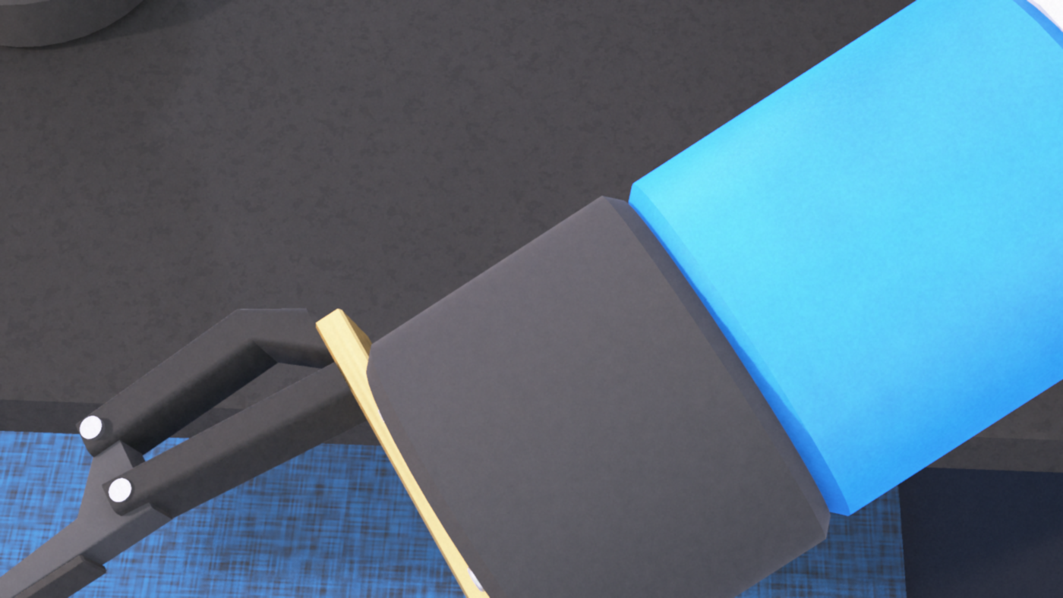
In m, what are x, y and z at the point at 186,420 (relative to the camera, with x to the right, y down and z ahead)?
(-0.068, 0.024, 0.345)

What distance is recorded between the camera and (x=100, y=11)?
2.540 feet

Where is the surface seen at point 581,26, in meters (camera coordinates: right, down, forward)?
(0.023, -0.123, 0.785)

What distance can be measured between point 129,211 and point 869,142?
49.8 centimetres

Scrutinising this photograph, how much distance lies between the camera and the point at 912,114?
0.941 ft

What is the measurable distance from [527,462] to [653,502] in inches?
0.84

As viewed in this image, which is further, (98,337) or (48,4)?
(48,4)

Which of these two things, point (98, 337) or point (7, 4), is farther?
point (7, 4)

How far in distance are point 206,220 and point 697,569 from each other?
1.554 feet

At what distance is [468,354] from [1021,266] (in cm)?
9.2

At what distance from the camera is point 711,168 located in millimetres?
298

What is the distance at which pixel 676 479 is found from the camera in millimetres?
282

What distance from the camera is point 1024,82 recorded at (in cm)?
28.4

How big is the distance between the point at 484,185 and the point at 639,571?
1.513 ft

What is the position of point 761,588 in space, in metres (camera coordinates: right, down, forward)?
(0.169, 0.213, 1.285)

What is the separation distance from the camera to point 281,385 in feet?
2.244

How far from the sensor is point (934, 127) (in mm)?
285

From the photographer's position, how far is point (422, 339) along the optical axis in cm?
30.1

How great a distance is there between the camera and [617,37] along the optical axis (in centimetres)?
78.1
